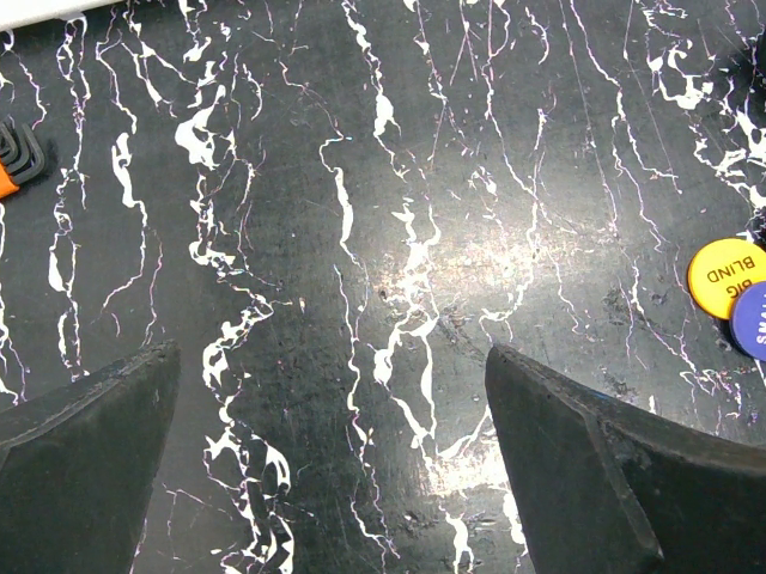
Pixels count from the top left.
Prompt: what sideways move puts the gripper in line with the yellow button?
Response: 23.5 centimeters right or so.

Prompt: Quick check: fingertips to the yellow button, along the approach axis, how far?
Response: Estimated 12.1 centimeters.

